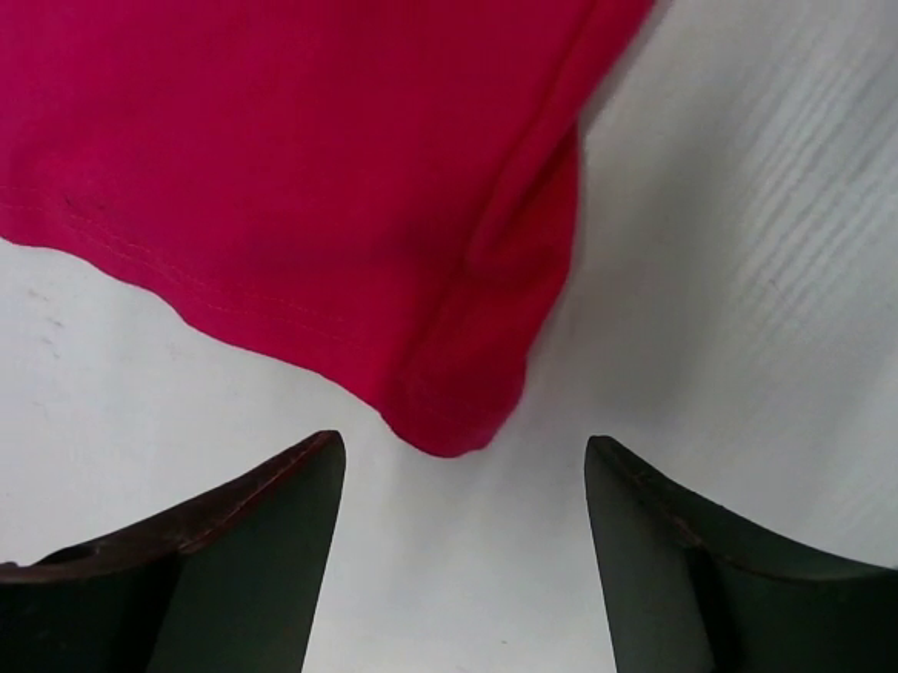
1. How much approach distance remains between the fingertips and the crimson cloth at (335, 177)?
4.2 cm
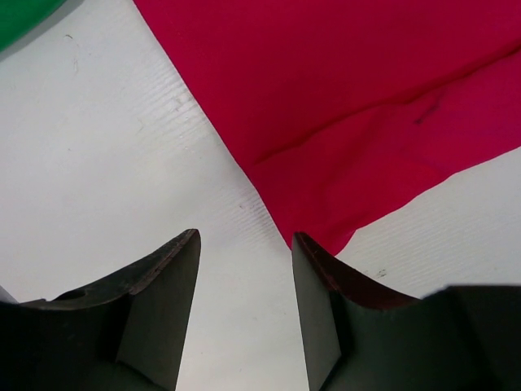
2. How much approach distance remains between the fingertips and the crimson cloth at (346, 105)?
8.9 cm
